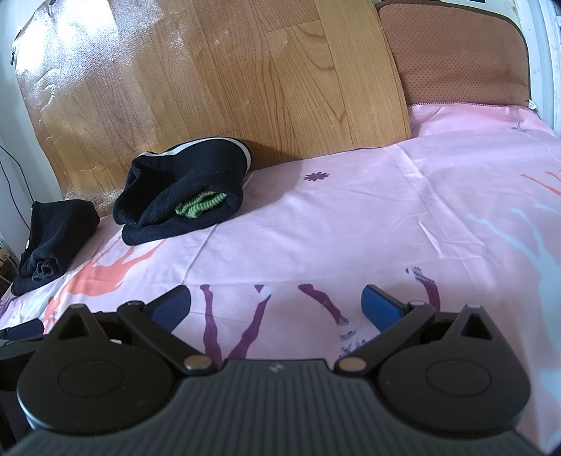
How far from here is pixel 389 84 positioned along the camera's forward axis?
28.0 centimetres

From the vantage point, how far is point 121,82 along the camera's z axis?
13.87 inches

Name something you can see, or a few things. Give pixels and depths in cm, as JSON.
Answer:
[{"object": "brown cushion", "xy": [456, 56], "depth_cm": 25.5}, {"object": "wood-grain board", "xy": [217, 77], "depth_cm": 32.3}, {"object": "sheet", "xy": [386, 210], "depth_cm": 21.4}]

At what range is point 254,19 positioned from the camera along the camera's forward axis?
263 mm

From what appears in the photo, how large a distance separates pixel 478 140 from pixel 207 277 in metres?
0.362

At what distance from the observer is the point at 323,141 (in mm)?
343

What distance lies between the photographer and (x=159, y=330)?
2.83 inches

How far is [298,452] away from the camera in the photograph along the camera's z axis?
3.3 centimetres

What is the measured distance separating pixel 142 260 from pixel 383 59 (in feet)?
1.247

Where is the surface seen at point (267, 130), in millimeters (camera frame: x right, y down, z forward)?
(-15, -140, 353)

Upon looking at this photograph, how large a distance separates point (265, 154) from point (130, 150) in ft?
0.925

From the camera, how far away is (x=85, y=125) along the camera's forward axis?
0.418 meters

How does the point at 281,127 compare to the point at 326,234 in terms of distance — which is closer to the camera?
the point at 326,234

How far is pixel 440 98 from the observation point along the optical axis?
30.0 centimetres

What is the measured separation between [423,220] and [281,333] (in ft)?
0.466

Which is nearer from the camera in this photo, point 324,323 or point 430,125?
point 324,323

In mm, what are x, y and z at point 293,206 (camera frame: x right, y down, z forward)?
(16, -23, 265)

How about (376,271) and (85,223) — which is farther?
(85,223)
